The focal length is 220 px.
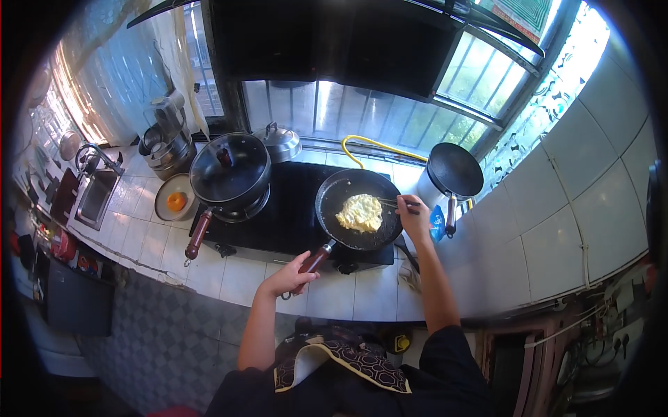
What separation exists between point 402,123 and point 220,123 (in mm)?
849

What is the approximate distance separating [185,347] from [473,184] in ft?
6.331

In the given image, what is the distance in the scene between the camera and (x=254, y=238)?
69.7 cm

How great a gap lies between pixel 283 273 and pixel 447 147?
2.683 ft

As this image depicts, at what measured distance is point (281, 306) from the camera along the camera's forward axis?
646 millimetres

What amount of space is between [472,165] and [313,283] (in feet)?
2.526

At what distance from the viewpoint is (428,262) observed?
423 millimetres

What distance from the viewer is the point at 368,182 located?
737mm

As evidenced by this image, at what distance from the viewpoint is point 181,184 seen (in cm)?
71.8

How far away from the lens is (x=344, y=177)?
0.735 m

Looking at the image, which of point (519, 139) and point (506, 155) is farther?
point (506, 155)

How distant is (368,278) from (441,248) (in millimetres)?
276

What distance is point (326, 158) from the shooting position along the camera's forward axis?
903mm

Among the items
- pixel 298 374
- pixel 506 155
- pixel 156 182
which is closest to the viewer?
pixel 298 374

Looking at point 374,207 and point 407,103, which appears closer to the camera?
point 374,207

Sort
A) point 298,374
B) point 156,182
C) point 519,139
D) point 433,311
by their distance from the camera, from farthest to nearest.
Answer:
point 156,182, point 519,139, point 433,311, point 298,374

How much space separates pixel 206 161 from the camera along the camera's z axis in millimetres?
670

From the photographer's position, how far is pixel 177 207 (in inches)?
26.26

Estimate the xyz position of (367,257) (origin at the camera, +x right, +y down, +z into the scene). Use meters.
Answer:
(0.093, 0.137, 0.670)

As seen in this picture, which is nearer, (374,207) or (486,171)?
(374,207)

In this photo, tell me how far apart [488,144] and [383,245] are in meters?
0.717

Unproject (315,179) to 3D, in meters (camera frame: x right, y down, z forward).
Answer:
(-0.080, -0.127, 0.766)

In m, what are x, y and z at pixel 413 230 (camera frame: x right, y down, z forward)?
(0.168, 0.035, 0.454)
